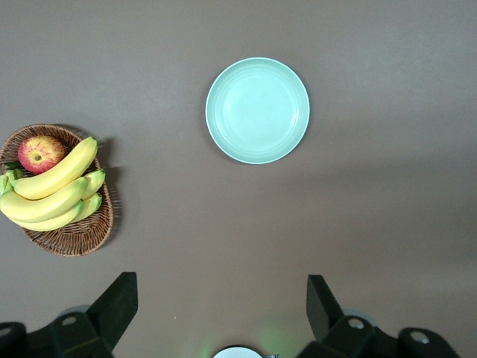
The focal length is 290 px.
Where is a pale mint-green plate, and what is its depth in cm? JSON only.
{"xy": [257, 110], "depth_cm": 57.0}
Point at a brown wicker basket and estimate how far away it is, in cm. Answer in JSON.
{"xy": [71, 239], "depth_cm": 62.0}
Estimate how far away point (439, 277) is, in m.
0.666
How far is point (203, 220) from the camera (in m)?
0.629
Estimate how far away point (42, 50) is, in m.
0.544
